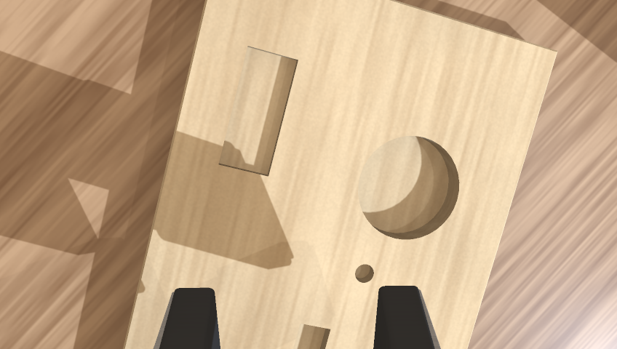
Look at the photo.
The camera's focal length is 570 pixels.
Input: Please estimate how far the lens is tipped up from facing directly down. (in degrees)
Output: 12°
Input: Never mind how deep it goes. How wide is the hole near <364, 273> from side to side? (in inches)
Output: 0.2 inches
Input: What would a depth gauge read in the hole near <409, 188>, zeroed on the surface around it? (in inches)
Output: 0.3 inches
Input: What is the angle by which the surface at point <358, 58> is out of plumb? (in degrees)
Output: 90°
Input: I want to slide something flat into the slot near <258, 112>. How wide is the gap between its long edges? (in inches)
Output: 0.5 inches
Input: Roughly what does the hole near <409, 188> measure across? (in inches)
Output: 1.1 inches
